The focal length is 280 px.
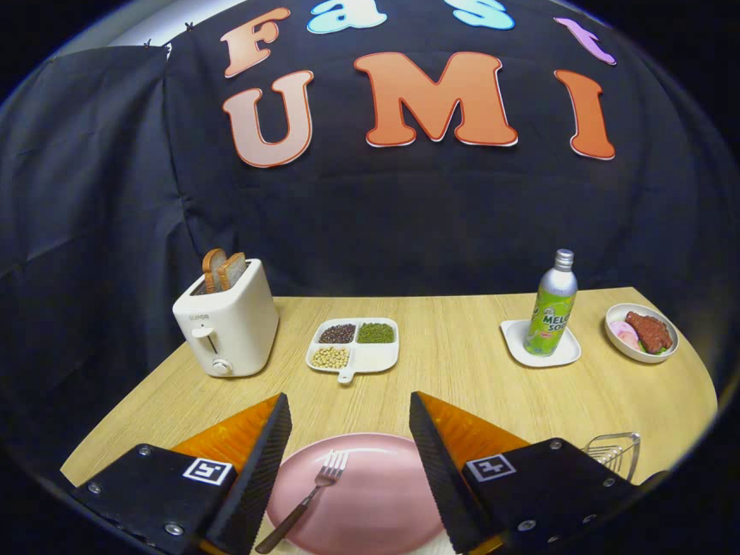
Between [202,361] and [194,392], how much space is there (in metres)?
0.074

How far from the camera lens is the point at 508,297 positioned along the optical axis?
0.611 m

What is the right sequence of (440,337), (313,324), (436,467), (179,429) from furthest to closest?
(313,324)
(440,337)
(179,429)
(436,467)

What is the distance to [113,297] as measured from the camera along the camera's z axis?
2.056 feet

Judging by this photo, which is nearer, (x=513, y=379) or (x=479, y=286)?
(x=513, y=379)

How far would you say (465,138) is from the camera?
21.46 inches

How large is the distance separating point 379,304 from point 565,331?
42.4 cm

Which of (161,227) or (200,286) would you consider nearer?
(200,286)

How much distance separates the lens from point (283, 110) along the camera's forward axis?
59.1 cm

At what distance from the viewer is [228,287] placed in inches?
16.20

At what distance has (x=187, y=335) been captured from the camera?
0.357 meters

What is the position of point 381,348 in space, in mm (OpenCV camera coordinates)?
(21, 139, 470)

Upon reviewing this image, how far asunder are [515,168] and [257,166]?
66.9cm

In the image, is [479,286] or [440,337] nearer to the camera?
[440,337]

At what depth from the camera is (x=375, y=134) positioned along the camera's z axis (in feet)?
1.922

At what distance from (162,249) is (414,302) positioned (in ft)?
2.629

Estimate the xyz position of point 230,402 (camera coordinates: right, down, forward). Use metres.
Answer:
(-0.217, 0.225, 0.363)

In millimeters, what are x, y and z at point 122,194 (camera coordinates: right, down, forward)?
(-776, -317, 596)

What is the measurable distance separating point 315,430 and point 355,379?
120 mm

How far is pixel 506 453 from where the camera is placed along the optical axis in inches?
2.60

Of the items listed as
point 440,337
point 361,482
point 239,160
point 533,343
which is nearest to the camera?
point 361,482

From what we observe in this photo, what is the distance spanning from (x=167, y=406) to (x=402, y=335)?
462 millimetres

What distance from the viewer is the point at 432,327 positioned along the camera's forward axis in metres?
0.542
